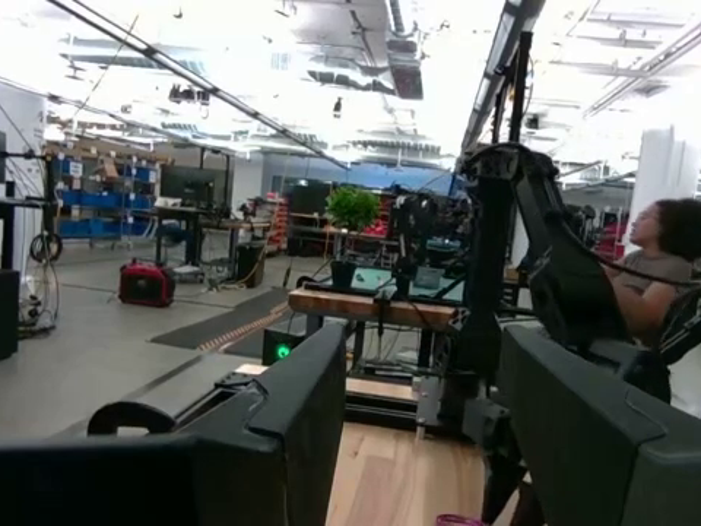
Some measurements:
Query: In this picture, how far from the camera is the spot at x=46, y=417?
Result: approx. 238.0 centimeters
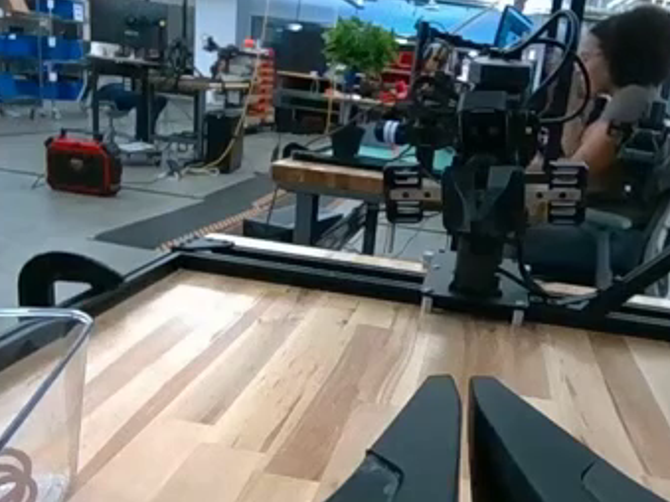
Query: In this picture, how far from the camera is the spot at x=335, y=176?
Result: approx. 176.8 centimeters
